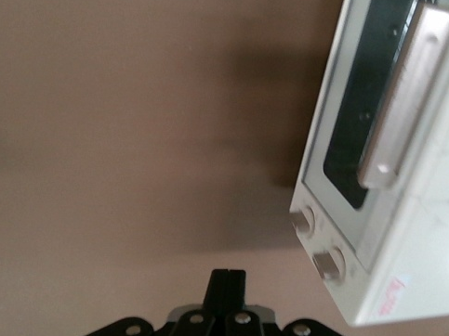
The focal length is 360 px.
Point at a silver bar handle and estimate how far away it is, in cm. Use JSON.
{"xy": [432, 26], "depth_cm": 22.8}
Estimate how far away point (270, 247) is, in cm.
53.8
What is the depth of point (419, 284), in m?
0.325
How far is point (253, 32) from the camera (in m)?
0.385
